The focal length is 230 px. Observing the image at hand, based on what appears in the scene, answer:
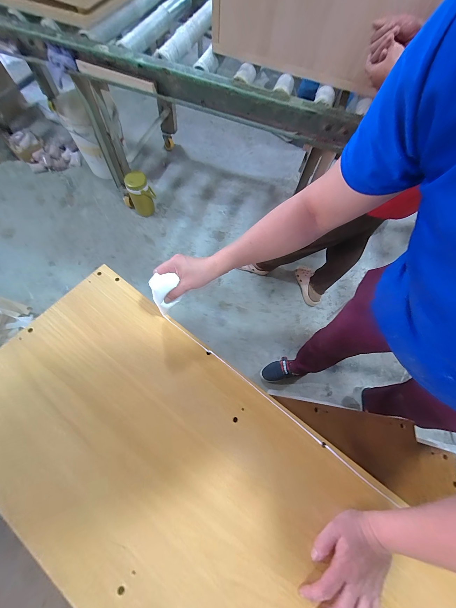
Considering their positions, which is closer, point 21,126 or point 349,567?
point 349,567

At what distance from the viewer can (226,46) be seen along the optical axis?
81.7 centimetres

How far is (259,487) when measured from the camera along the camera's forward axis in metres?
0.385

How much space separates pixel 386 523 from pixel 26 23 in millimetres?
1626

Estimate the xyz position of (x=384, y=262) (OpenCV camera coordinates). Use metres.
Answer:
(0.963, -0.256, 1.404)

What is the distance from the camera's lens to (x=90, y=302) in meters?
0.494

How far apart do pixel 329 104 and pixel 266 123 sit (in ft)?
0.713

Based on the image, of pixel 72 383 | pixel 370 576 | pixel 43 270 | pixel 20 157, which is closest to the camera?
pixel 370 576

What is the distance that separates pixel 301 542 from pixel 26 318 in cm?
126.2

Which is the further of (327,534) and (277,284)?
(277,284)

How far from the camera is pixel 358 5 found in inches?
24.78

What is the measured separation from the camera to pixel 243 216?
1524 mm

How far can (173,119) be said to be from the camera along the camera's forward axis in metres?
1.597

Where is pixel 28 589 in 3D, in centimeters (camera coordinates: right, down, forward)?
(-31.8, 45.5, 36.2)

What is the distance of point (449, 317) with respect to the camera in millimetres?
234

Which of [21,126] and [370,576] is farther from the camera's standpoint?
[21,126]

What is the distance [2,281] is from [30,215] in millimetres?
416

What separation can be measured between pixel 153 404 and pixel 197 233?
1191mm

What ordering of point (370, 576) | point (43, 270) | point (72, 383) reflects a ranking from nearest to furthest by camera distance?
point (370, 576) → point (72, 383) → point (43, 270)

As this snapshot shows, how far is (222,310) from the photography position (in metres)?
1.248

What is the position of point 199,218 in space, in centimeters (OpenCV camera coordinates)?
(-18.3, -55.5, 147.8)

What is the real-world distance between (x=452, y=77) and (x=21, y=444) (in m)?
0.666

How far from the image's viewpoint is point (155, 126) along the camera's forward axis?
149.8 cm
